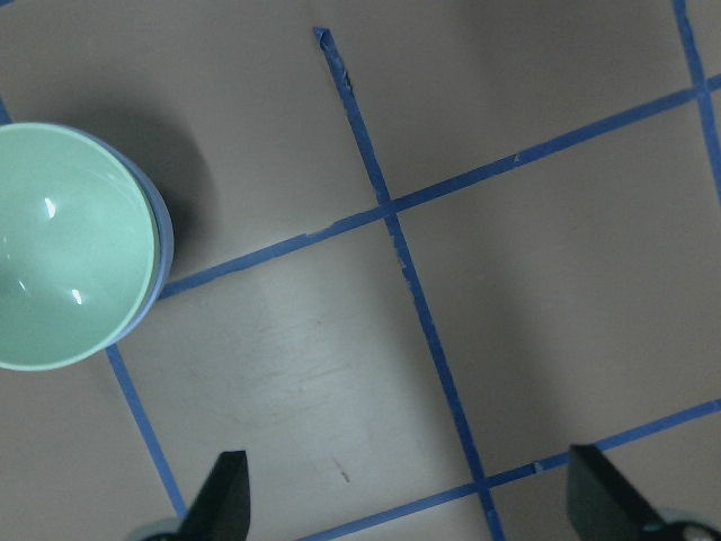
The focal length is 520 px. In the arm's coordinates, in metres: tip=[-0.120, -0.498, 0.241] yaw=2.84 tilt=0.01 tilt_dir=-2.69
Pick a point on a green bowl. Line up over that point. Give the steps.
Green bowl: at (79, 231)
Going straight down, the gripper lands at: (380, 312)
Error right in the picture ~ -0.219 m
Error up in the picture ~ 0.067 m
Picture right, in the arm's axes = (cos(yaw), sin(yaw)) = (cos(2.84), sin(2.84)) = (-0.955, 0.297)
Picture up, in the arm's axes = (-sin(yaw), cos(yaw)) = (-0.297, -0.955)
Move = error right * picture right + error up * picture up = -0.219 * (-0.955, 0.297) + 0.067 * (-0.297, -0.955) = (0.189, -0.129) m
Target = tip + move = (-0.120, -0.498) + (0.189, -0.129) = (0.069, -0.627) m
Distance to move = sqrt(0.189**2 + (-0.129)**2) = 0.229 m
Lined up already (within 0.02 m)? 0.229 >= 0.02, so no
